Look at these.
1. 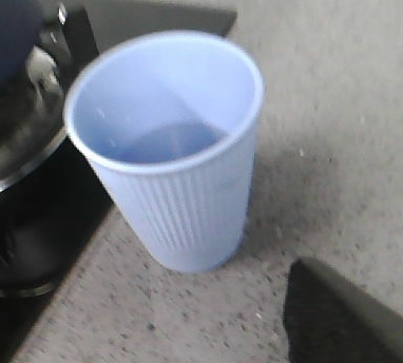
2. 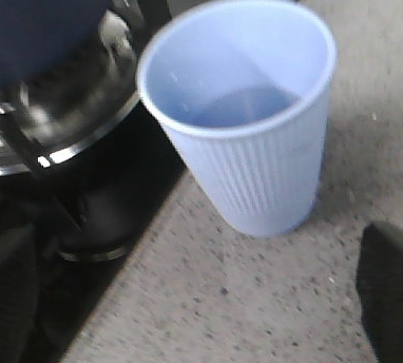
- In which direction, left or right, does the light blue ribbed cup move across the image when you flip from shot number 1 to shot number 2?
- Right.
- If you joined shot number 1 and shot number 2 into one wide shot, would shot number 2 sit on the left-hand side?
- Yes.
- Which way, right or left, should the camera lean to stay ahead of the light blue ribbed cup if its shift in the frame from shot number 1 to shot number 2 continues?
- Right.
